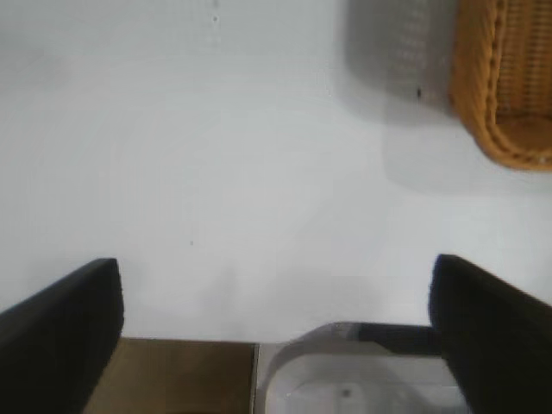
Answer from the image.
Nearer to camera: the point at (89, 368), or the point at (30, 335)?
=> The point at (30, 335)
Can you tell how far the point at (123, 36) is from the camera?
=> 325 mm
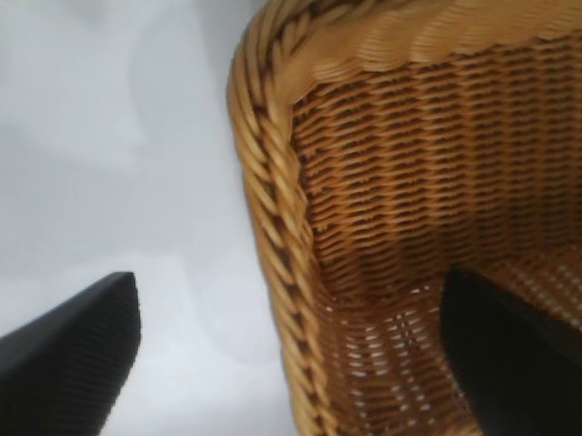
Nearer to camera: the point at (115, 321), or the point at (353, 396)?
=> The point at (115, 321)
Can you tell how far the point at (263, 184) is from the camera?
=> 144 mm
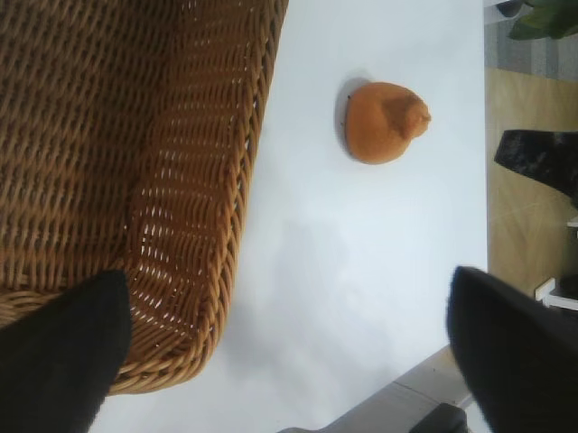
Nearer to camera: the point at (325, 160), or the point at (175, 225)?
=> The point at (175, 225)
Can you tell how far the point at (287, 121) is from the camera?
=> 403 mm
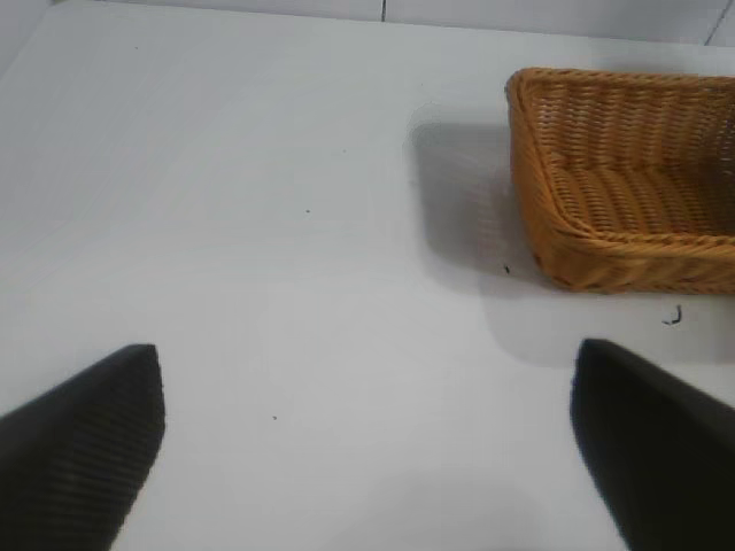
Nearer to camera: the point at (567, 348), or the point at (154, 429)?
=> The point at (154, 429)
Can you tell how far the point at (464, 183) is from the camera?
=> 524 mm
